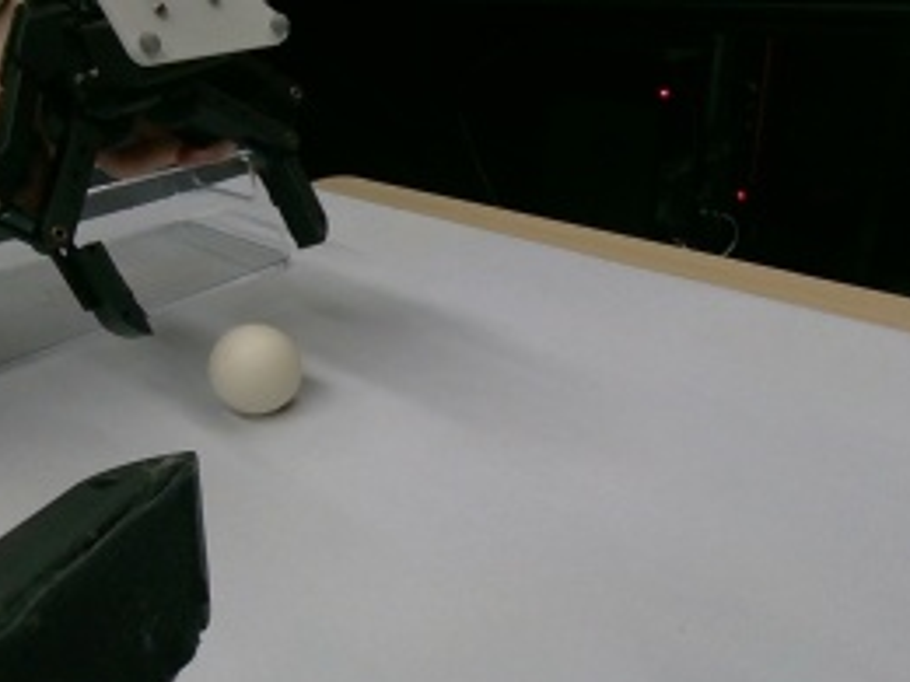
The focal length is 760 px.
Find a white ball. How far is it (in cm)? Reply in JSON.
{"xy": [257, 358], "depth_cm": 32.6}
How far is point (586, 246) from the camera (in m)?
0.56
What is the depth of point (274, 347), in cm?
33.1
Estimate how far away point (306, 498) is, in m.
0.29
